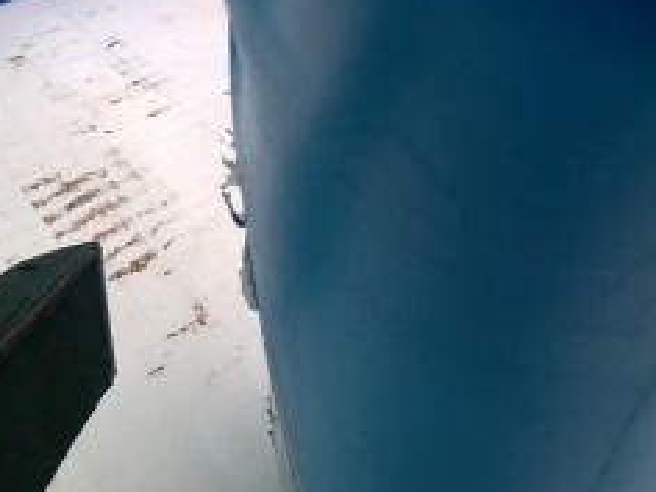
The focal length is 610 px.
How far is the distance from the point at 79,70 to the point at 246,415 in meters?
0.220

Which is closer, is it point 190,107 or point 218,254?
point 218,254

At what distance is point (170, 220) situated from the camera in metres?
0.221

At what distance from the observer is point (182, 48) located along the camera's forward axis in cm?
31.6

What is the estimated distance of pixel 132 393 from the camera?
6.72 inches

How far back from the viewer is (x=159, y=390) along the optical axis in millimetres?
171

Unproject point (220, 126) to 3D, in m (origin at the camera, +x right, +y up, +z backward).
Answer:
(-0.047, 0.052, -0.263)

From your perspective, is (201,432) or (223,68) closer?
(201,432)

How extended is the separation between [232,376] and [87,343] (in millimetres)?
91

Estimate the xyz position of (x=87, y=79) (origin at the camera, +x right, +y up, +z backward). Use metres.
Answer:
(-0.119, 0.083, -0.297)

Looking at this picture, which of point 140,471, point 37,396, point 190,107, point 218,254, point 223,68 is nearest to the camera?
point 37,396

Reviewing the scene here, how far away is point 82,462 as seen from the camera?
0.156 meters

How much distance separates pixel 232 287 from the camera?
7.75 inches

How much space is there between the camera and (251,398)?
0.550 ft

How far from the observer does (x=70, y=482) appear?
0.153m

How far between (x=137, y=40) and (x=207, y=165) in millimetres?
126

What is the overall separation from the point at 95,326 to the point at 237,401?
0.085 m

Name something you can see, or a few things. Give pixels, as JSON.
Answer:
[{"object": "bottle", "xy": [521, 243]}]
